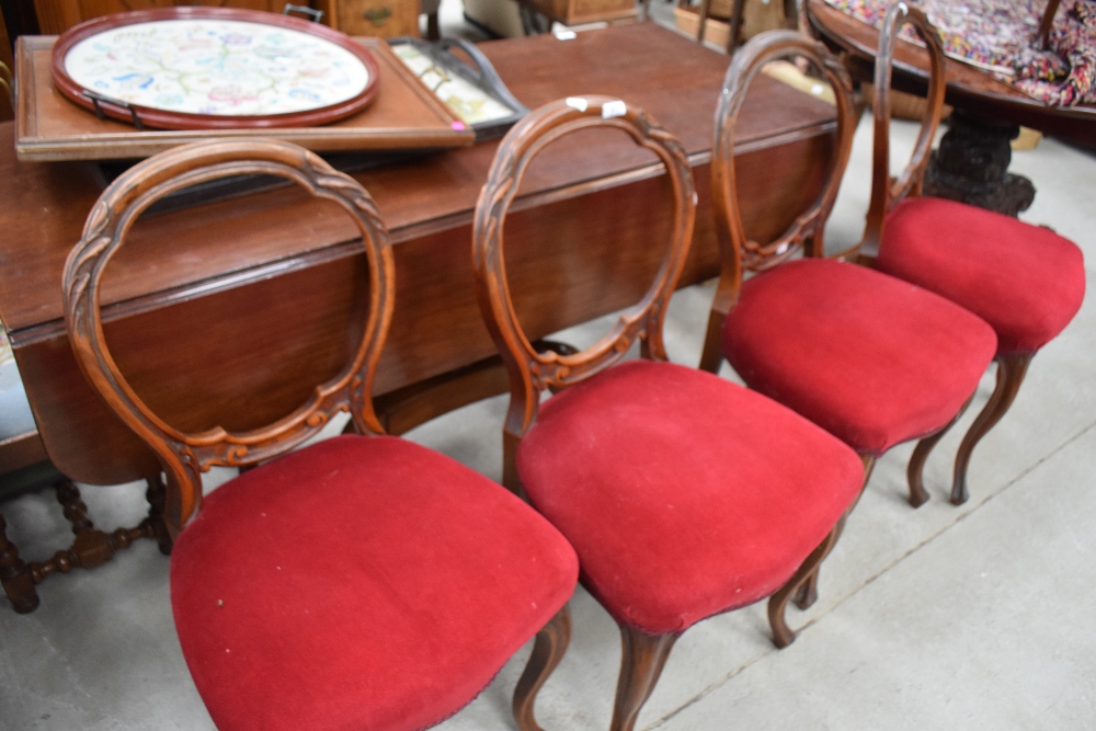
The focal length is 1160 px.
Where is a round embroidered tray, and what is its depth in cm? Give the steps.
Location: (212, 69)
Edge pixels: (54, 63), (376, 76)
Size in pixels = √((376 - 54)² + (76 - 63)²) = 322 px
Real size ≈ 47.3 cm
Distance from the camera = focal length · real size / size in pixels = 1160 · 47.3 / 322 = 170.4 cm
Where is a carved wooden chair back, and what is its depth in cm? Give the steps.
Location: (218, 440)
Edge pixels: (175, 532), (231, 140)
Size in pixels = √((231 - 175)² + (532 - 140)²) = 396 px
Real size ≈ 48.7 cm
Distance from the camera = focal length · real size / size in pixels = 1160 · 48.7 / 396 = 142.7 cm
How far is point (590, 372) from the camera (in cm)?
172.8
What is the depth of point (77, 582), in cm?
189.6
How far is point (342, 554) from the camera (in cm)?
144.1
